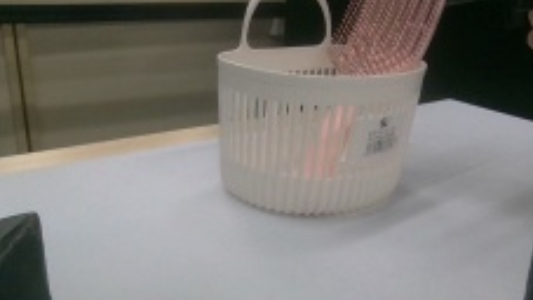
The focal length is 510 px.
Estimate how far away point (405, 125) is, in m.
0.36
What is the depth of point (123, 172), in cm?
42.1
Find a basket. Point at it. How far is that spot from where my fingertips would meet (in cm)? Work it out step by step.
Where the fingertips would meet: at (279, 233), depth ≈ 11.4 cm
Basket: at (313, 123), depth ≈ 32.7 cm
Ahead = object depth - fingertip depth = 32.7 - 11.4 = 21.3 cm
Right of the fingertips ≈ 4.0 cm
Down from the fingertips ≈ -5.6 cm
Distance = √(ahead² + right² + down²) = √(21.3² + 4.0² + (-5.6)²) = 22.4 cm
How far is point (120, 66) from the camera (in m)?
1.54
